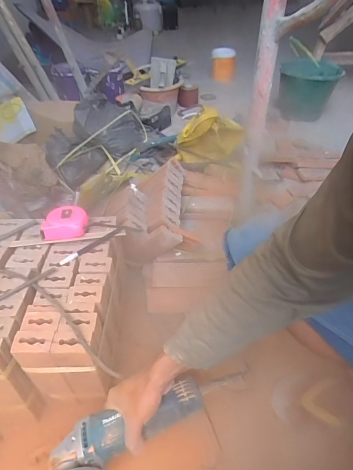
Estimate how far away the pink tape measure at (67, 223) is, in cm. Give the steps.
Edge pixels: (41, 223), (88, 223)
Real size ≈ 10.3 cm
Size in the image = 88 − 41 = 47 px
Focal length ≈ 330 px
Distance from the camera = focal length × real size ÷ size in the image = 330 × 10.3 ÷ 47 = 72.3 cm
